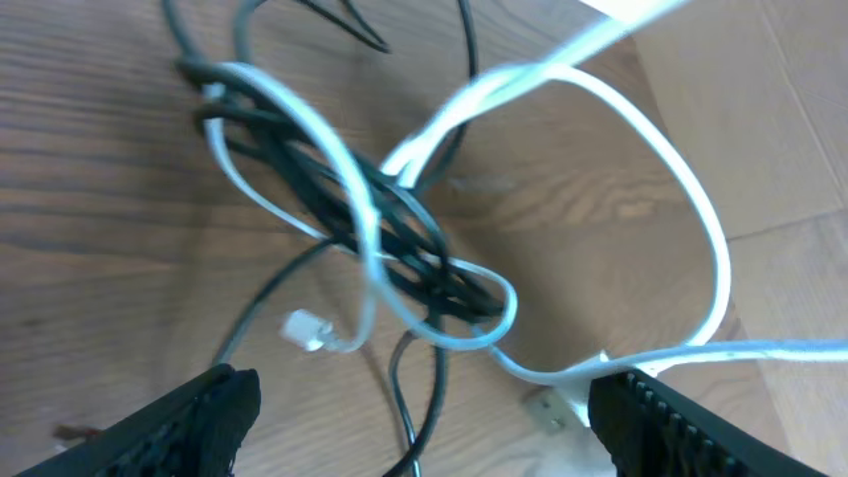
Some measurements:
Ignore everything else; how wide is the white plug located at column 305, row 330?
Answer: 0.7 in
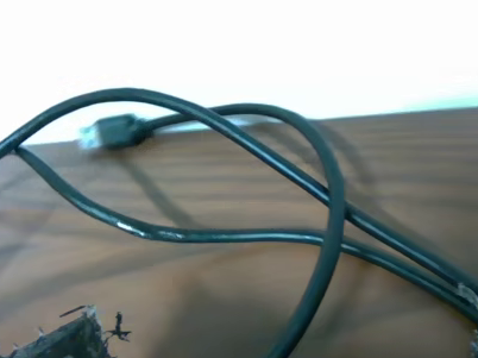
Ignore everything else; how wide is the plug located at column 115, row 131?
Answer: 0.6 in
